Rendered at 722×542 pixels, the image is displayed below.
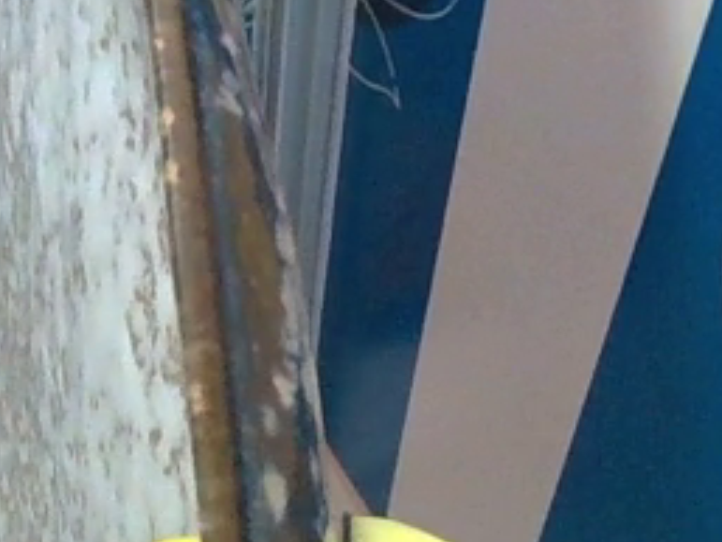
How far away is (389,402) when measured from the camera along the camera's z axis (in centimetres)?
60.5

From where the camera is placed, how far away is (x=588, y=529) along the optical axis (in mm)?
465

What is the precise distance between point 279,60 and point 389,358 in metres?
0.17

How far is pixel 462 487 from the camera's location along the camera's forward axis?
55.4 cm

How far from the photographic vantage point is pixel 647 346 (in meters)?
0.41

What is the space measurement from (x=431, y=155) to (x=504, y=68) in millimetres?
75

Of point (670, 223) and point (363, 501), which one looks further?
point (363, 501)

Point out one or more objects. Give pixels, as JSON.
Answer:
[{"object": "speckled grey round plate", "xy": [35, 214]}]

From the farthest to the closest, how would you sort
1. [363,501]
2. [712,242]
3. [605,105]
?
[363,501], [605,105], [712,242]

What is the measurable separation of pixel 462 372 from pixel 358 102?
0.14 m

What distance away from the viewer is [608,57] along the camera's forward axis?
390 mm

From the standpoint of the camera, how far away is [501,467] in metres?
0.52

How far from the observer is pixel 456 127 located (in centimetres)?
48.7

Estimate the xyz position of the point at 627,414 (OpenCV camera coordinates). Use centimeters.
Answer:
(9.9, 5.3, 42.6)

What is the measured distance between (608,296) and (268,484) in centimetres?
36.8

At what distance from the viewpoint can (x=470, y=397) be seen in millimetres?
527

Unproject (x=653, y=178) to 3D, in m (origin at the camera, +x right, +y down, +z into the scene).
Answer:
(0.099, -0.032, 0.384)

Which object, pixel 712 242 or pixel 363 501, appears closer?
pixel 712 242
